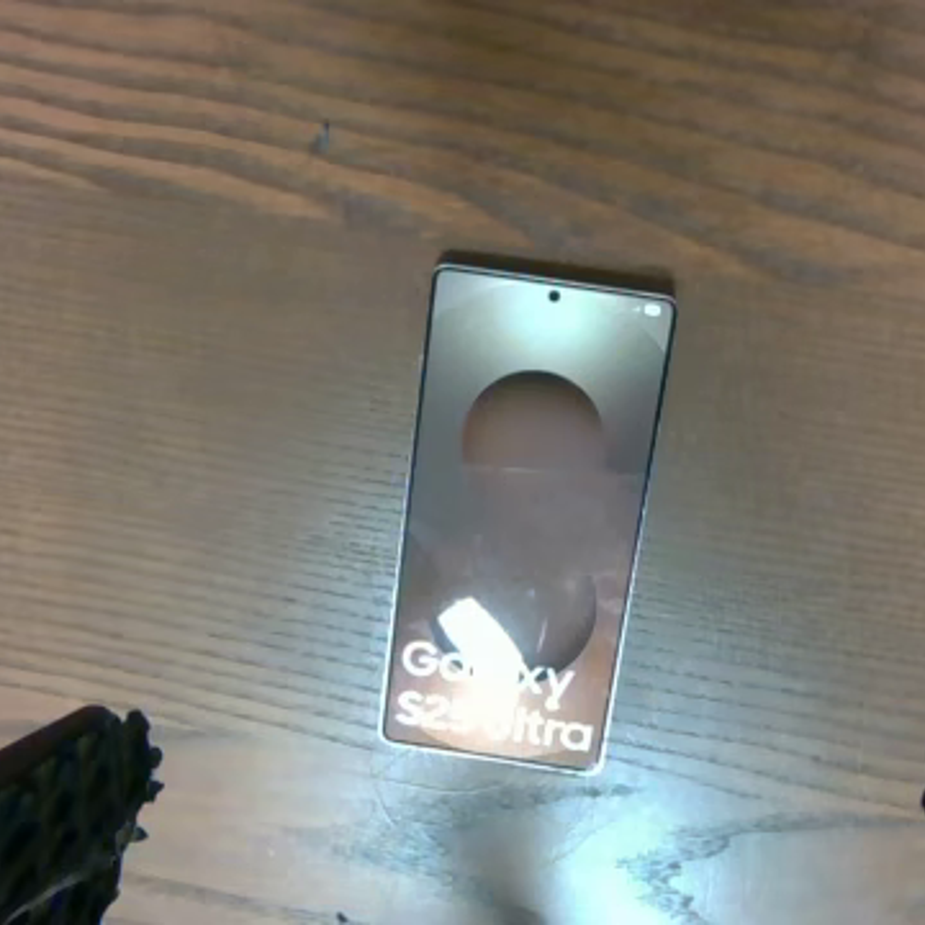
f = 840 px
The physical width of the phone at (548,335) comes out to 7 centimeters.
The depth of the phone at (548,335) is 26 centimeters.
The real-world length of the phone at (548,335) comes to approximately 17 centimeters.
